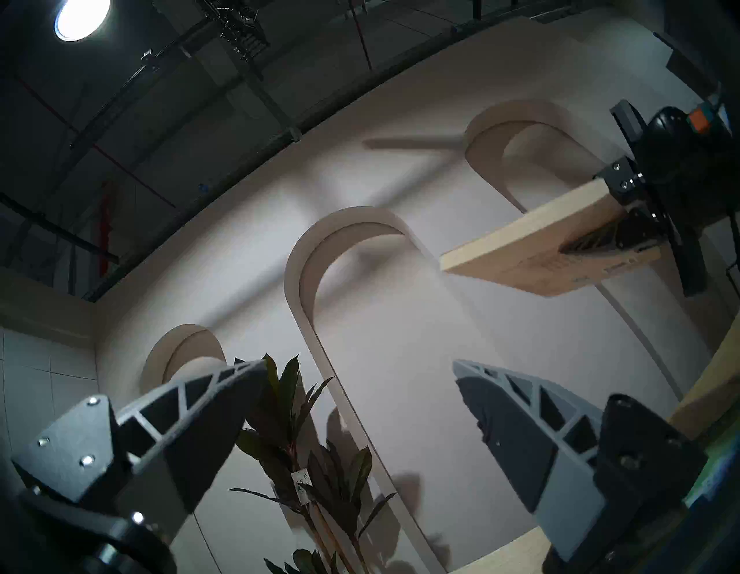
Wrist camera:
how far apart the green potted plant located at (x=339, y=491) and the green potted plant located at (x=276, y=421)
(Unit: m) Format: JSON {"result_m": 0.383}
